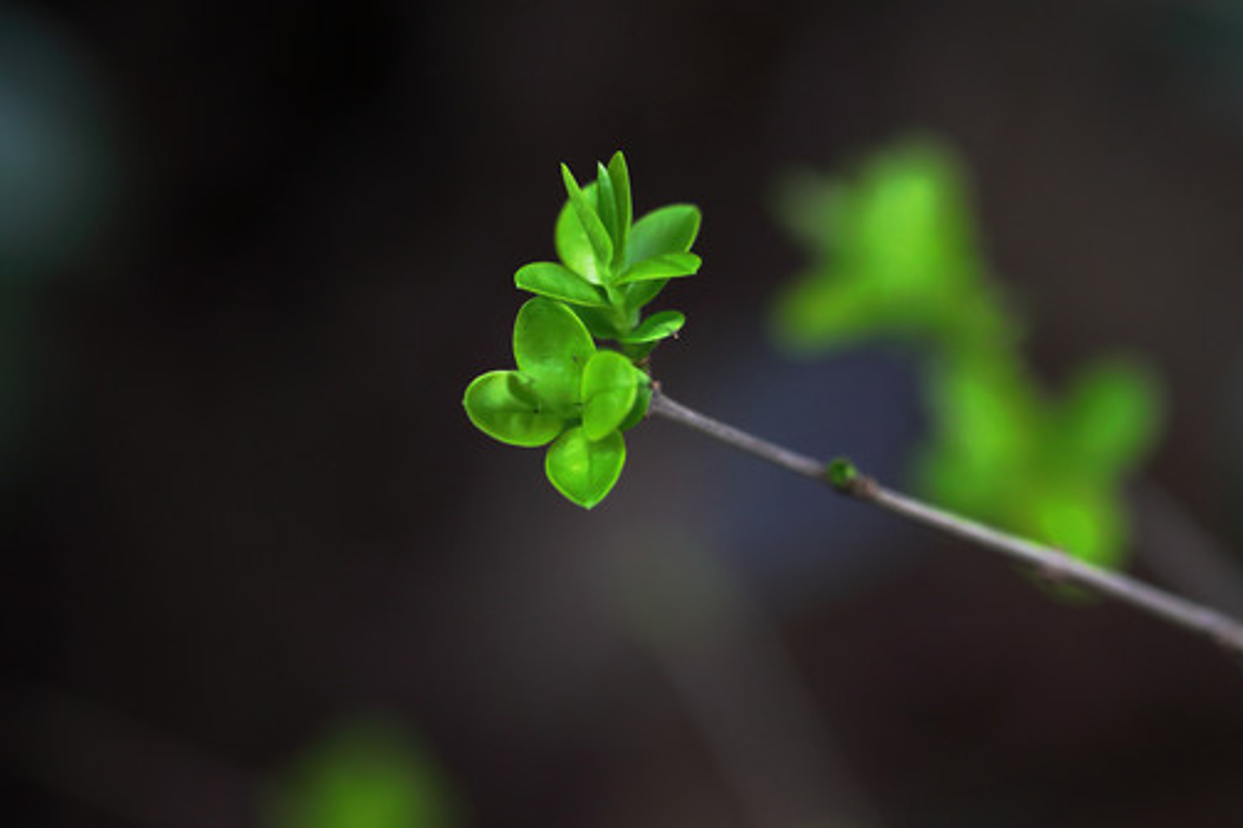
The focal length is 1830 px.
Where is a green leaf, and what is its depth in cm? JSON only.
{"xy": [552, 352], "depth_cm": 19.7}
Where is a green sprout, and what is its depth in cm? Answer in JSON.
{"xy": [577, 332], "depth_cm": 19.6}
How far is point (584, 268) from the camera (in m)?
0.199
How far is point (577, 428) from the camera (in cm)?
19.9
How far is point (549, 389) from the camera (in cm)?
19.7
